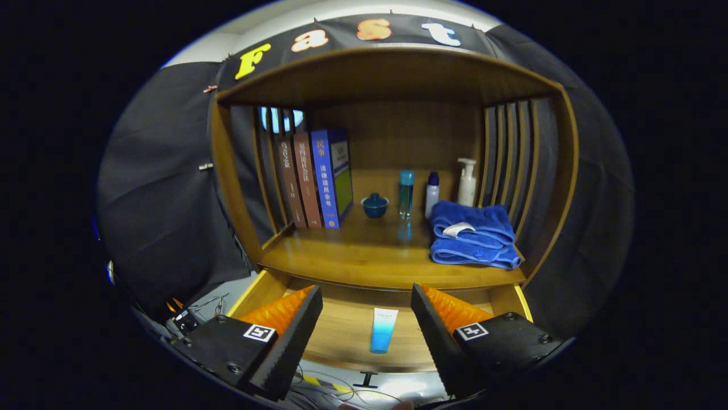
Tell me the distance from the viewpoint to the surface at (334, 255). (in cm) Depth: 36.7 cm.
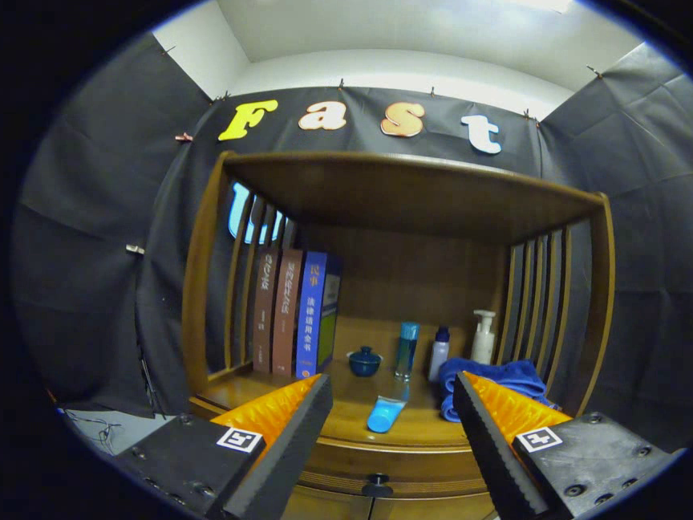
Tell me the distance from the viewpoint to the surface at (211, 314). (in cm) Depth: 107.9 cm.
